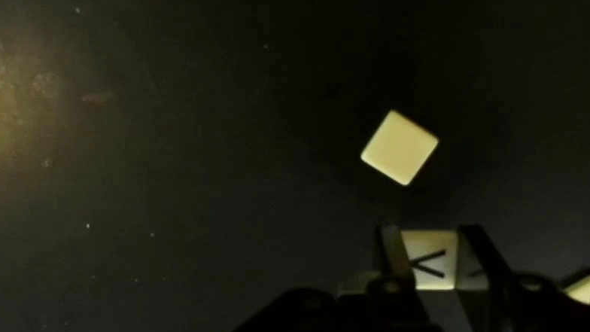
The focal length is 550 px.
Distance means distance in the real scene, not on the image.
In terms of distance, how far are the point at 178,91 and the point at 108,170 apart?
37 millimetres

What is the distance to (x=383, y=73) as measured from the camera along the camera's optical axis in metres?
0.175

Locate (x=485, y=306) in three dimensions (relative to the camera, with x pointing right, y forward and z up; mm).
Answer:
(49, 138, -36)

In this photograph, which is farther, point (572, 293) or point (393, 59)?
point (572, 293)

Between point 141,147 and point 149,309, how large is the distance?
63 millimetres

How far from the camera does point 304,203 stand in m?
0.191

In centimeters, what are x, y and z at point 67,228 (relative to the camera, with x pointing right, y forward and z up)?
(-7.9, 19.9, -2.2)

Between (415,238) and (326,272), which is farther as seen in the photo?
(326,272)

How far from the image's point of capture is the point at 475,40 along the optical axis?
0.170m

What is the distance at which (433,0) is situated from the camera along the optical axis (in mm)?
167

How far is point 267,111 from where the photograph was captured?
0.181 m

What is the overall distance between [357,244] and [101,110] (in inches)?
3.81

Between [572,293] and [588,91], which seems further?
[572,293]

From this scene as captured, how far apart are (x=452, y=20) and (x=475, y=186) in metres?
0.056

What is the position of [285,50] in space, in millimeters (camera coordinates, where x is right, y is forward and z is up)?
(-3, 175, 36)

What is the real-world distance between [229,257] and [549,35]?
130 millimetres

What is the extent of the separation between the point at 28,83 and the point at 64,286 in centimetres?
7.4

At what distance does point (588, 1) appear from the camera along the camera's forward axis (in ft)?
0.539

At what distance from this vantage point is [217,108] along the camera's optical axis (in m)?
0.182

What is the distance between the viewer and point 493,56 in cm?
17.1

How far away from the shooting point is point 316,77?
177 millimetres
